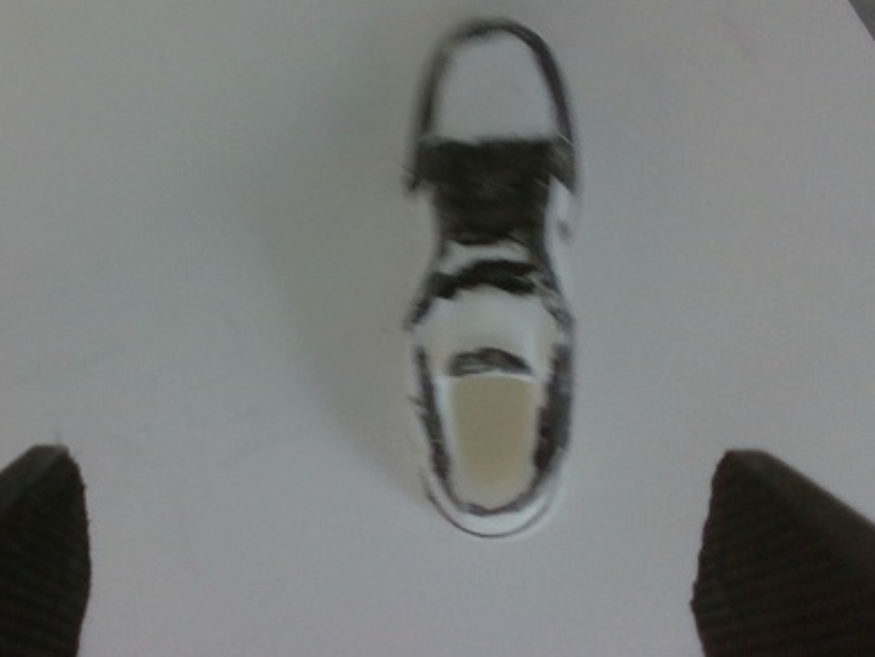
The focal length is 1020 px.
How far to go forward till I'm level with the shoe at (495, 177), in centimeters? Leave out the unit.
18.6
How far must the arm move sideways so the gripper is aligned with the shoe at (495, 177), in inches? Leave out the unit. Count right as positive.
+1.6
